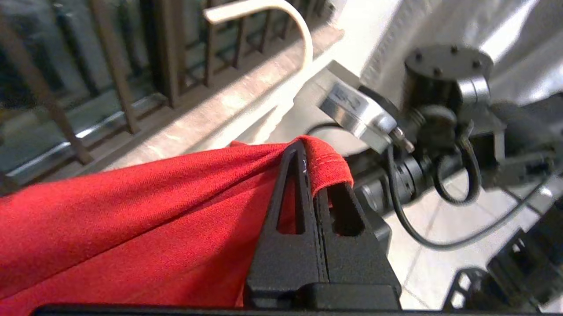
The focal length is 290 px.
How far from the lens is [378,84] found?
81.6 cm

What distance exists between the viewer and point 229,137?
943 mm

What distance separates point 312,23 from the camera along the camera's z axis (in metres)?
1.35
